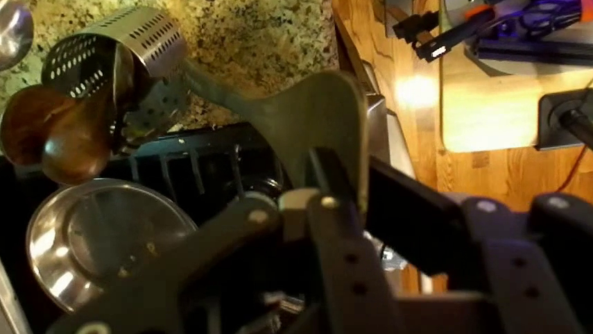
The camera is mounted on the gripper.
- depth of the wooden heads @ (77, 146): 51 centimetres
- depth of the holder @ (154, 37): 58 centimetres
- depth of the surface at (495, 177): 166 centimetres
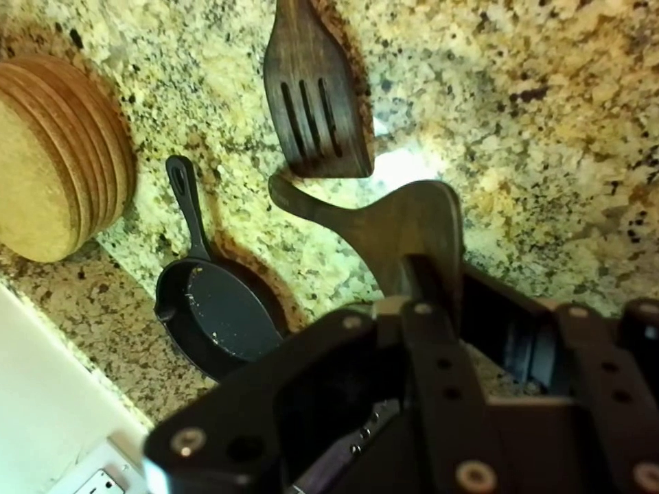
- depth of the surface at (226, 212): 48 centimetres
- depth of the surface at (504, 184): 34 centimetres
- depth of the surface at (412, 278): 15 centimetres
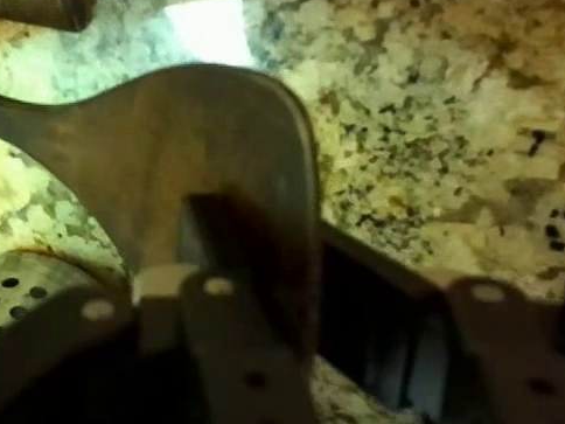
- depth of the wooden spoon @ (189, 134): 18 centimetres
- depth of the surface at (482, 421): 10 centimetres
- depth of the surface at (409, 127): 30 centimetres
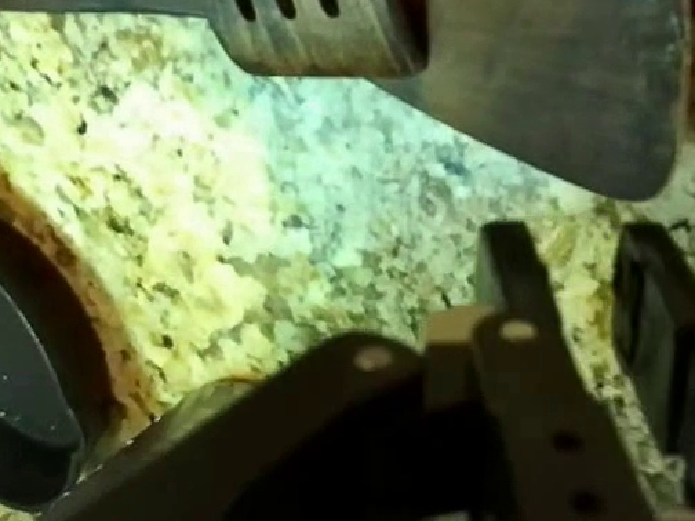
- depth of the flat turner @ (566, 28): 22 centimetres
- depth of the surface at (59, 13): 36 centimetres
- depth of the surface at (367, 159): 31 centimetres
